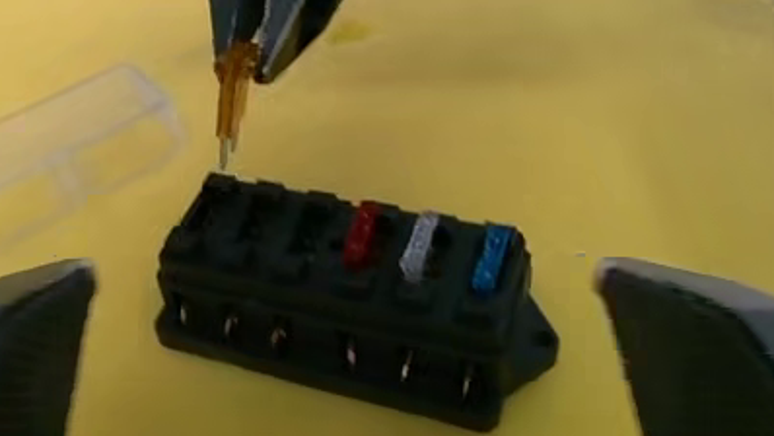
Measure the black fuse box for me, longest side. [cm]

9.8 cm

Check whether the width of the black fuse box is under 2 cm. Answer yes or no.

no

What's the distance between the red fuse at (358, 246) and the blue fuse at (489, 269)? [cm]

3.0 cm

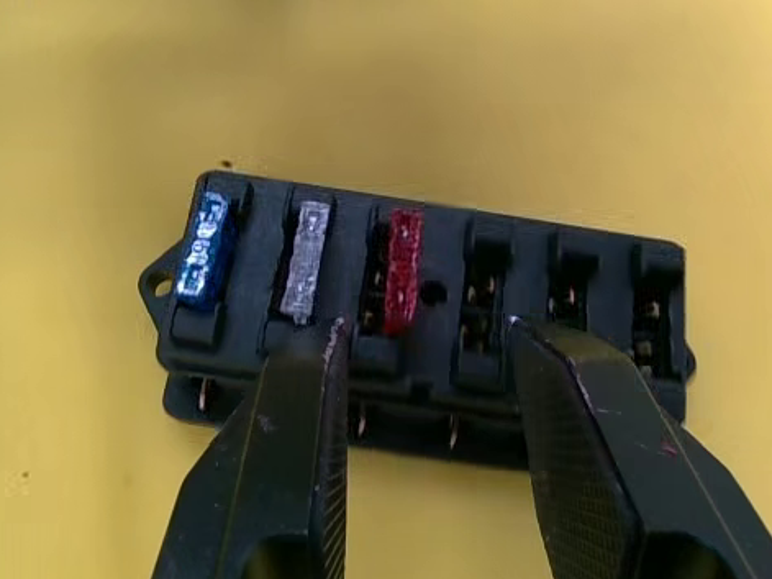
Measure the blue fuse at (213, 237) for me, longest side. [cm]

2.1 cm

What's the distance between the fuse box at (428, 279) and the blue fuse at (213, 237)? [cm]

4.0 cm

